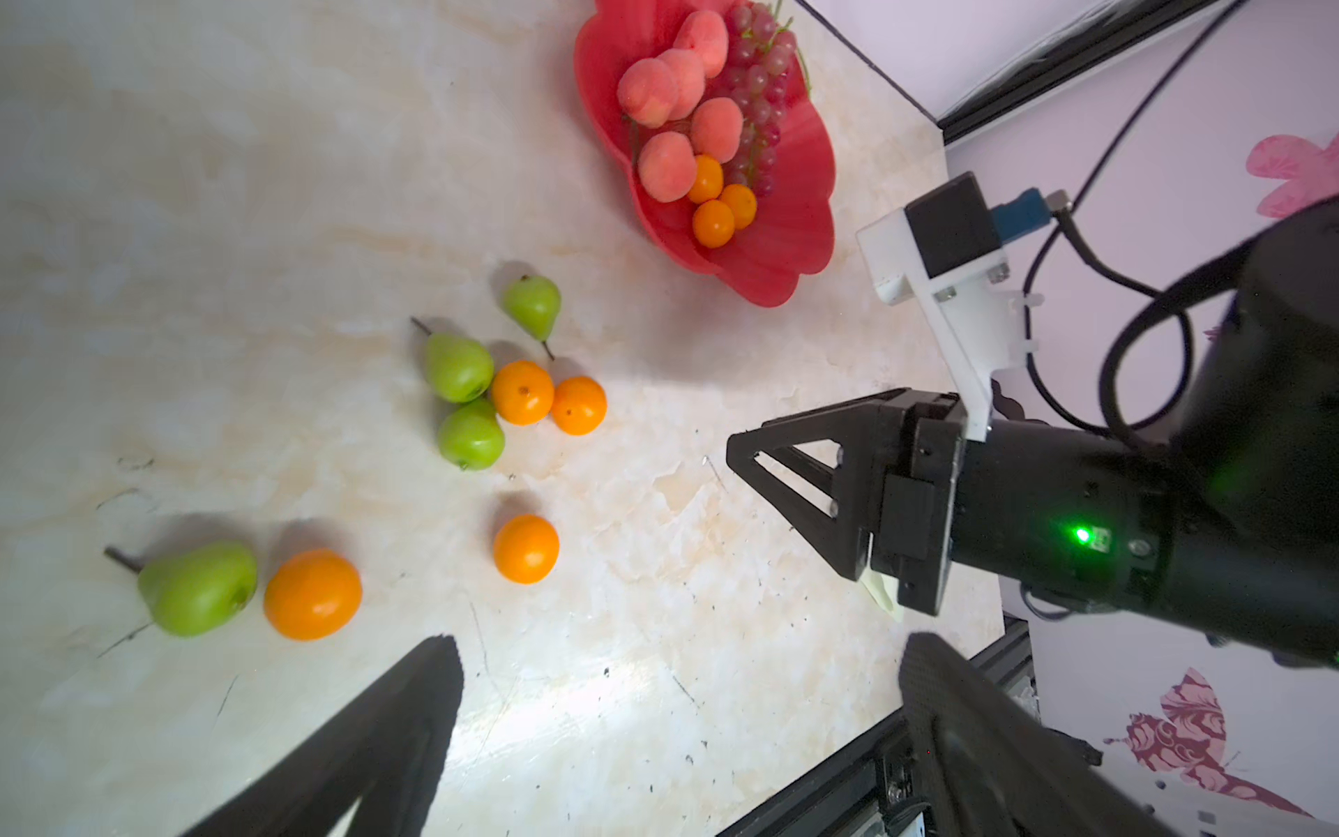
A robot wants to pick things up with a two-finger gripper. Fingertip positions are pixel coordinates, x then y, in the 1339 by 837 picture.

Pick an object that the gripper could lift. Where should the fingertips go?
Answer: [[494, 274], [557, 354]]

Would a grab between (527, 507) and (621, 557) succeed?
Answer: No

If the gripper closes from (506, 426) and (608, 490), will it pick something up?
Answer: No

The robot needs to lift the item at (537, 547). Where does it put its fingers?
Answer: [[501, 601], [536, 496]]

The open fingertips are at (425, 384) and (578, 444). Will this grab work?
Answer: No

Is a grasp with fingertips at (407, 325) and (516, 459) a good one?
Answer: Yes

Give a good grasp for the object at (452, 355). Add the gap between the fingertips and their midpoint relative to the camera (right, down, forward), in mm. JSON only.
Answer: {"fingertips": [[446, 481], [561, 363]], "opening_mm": 88, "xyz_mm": [-92, 9, 258]}

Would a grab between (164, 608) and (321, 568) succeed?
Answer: No

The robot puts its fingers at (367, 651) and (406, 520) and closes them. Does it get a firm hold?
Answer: No

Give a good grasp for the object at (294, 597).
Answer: [[239, 658], [278, 516]]

